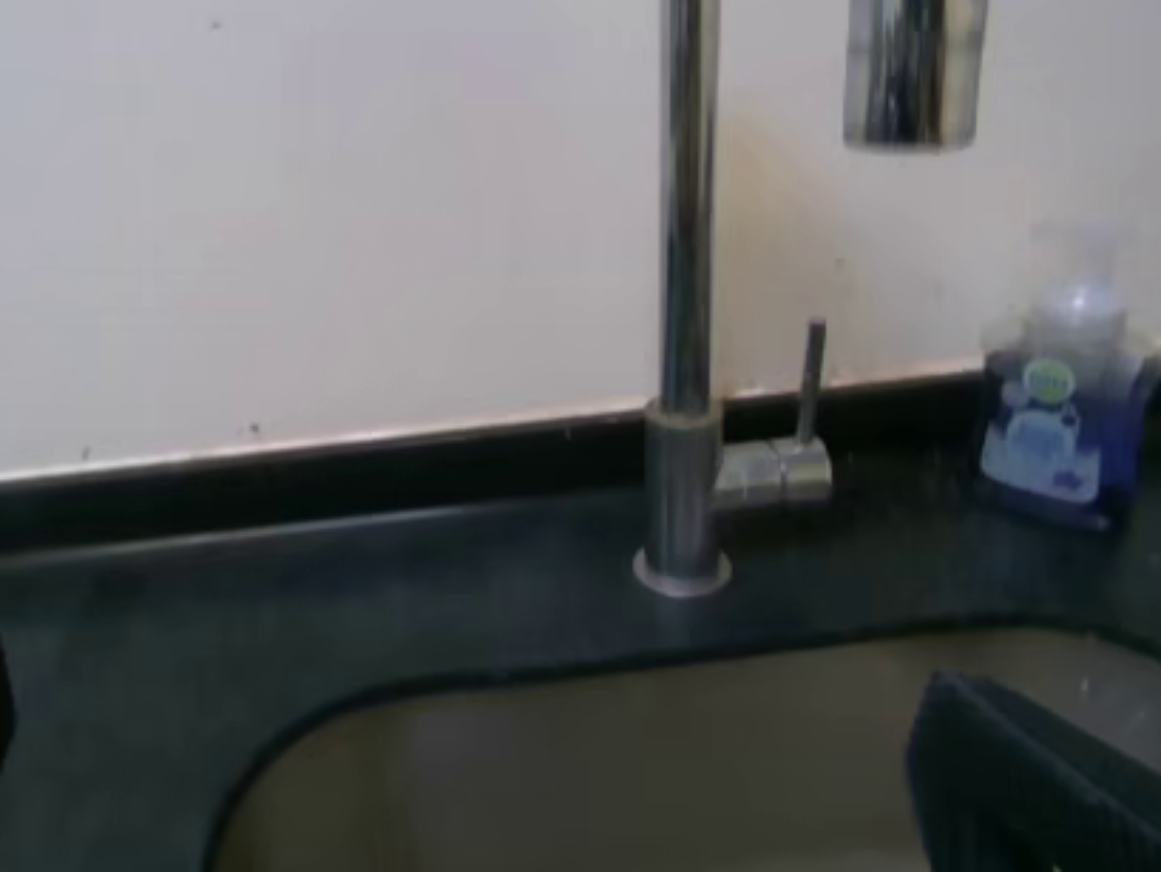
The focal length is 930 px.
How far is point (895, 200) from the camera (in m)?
0.511
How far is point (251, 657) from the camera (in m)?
0.441
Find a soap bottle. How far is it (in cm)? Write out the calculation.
Location: (1071, 364)
Edge pixels: (1035, 515), (1104, 231)
Size in pixels = √((1104 - 1035)² + (515 - 231)²) = 292 px
Actual size ≈ 15.0 cm
Distance from the camera = focal length × actual size / size in pixels = 930 × 15.0 / 292 = 47.8 cm
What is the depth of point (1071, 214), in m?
0.520
